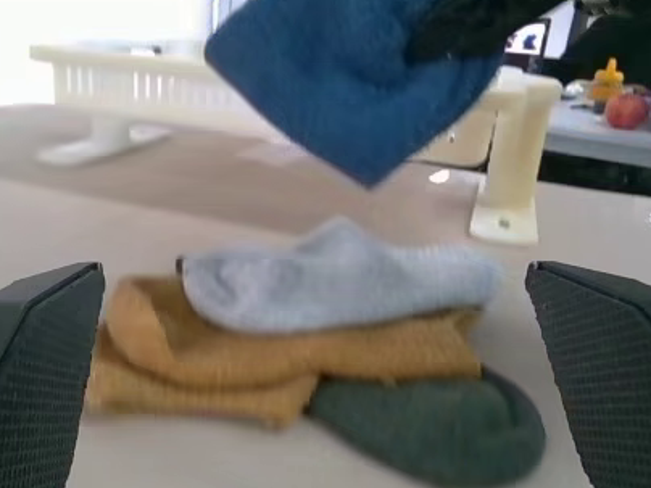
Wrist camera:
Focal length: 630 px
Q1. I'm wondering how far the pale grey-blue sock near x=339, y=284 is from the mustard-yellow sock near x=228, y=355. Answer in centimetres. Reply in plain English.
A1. Straight-line distance, the mustard-yellow sock near x=228, y=355 to the pale grey-blue sock near x=339, y=284: 6.6 centimetres.

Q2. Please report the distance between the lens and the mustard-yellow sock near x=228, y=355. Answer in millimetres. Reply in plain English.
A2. The camera is separated from the mustard-yellow sock near x=228, y=355 by 242 millimetres.

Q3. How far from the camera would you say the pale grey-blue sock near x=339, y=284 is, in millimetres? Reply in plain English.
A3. The range from the camera to the pale grey-blue sock near x=339, y=284 is 281 millimetres.

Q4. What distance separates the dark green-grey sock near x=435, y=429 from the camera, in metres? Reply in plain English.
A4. Measured from the camera, the dark green-grey sock near x=435, y=429 is 0.215 metres away.

